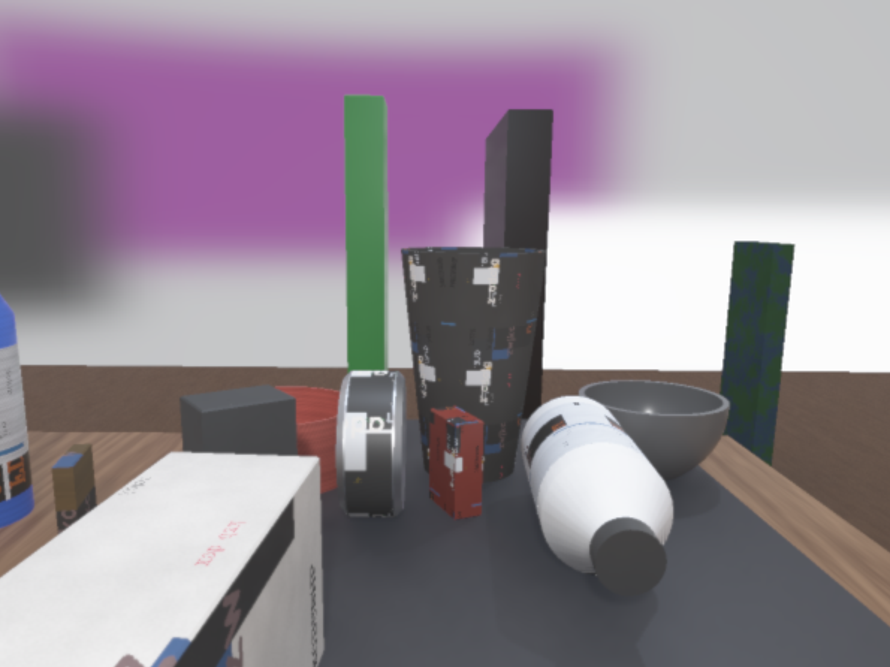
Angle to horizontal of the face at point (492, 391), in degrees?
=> Approx. 84°.
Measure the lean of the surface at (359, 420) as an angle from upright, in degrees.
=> Approx. 34°.
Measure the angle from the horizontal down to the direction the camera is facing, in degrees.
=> Approx. 9°.
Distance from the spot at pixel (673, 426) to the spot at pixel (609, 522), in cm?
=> Approx. 16 cm.
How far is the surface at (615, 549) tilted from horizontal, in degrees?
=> Approx. 90°.
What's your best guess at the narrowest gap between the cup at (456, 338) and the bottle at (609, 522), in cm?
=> Approx. 2 cm.
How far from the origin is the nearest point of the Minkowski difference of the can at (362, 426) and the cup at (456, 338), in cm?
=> Approx. 2 cm.
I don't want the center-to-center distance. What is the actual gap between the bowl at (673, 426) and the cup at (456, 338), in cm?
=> Approx. 4 cm.
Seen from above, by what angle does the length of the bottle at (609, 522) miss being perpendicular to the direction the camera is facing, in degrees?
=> Approx. 89°.
